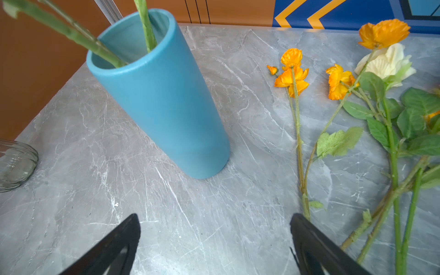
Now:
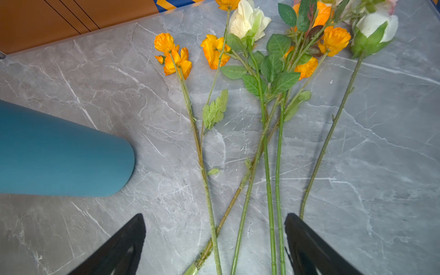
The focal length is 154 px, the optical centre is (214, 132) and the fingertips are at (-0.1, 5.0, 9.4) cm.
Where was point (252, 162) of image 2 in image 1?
[372, 216]
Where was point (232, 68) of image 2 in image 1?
[354, 105]
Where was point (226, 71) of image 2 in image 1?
[348, 107]
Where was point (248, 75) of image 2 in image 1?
[374, 120]
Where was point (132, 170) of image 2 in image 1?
[224, 165]
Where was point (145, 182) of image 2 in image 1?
[233, 181]
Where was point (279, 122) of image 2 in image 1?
[412, 186]
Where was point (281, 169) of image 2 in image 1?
[408, 241]
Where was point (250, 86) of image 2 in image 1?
[377, 132]
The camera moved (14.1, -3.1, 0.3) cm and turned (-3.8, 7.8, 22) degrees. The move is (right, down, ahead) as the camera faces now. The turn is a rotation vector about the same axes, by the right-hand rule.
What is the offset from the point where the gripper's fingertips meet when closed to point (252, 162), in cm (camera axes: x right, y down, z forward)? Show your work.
Same point in image 1: (372, 216)
Lens distortion: small
Corrected for the turn = (372, 216) rotated by (3.8, -7.8, -22) degrees = (346, 142)
Parallax in x = 346 − 252 = 94 px
Pixels from centre = 346 − 214 = 132 px
Depth = (focal length × move right − pixels from centre × move ahead) ÷ parallax = (154 × 14.1 − 132 × 0.3) ÷ 94 = (2171.4 − 39.6) ÷ 94 = 2131.8 ÷ 94 = 22.7 cm
Right of the camera ≈ 5.5 cm
Down from the camera ≈ 4.1 cm
Offset = (right, down, depth) − fingertips = (5.5, 4.1, 22.7) − (-0.1, 5.0, 9.4) = (5.6, -0.9, 13.3) cm
Is that point where the fingertips would close? no
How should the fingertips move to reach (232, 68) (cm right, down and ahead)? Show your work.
Same point in image 1: (354, 105)
Lens distortion: small
Corrected for the turn = (354, 105) rotated by (3.8, -7.8, -22) degrees = (303, 55)
Parallax in x = 303 − 232 = 71 px
Pixels from centre = 303 − 214 = 89 px
Depth = (focal length × move right − pixels from centre × move ahead) ÷ parallax = (154 × 14.1 − 89 × 0.3) ÷ 71 = (2171.4 − 26.7) ÷ 71 = 2144.7 ÷ 71 = 30.2 cm
Right of the camera ≈ 3.4 cm
Down from the camera ≈ -11.8 cm
Offset = (right, down, depth) − fingertips = (3.4, -11.8, 30.2) − (-0.1, 5.0, 9.4) = (3.5, -16.8, 20.8) cm
Is that point where the fingertips would close? no
